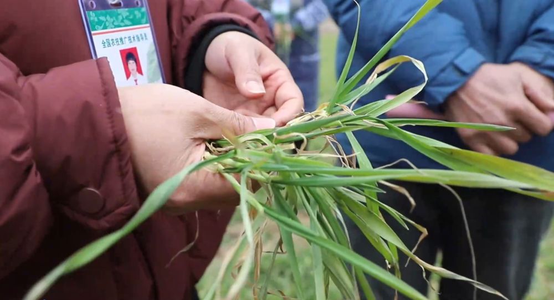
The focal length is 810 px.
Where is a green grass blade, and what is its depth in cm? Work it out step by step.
Pixel: (446, 124)
Endpoints: (386, 120), (513, 128)
Size in pixels = √((513 − 386)² + (128 − 120)²) = 127 px
True size ≈ 10.5 cm
Depth = focal length × true size / size in pixels = 810 × 10.5 / 127 = 67.0 cm
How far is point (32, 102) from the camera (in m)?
0.641
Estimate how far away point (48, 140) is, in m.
0.635
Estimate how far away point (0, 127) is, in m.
0.601
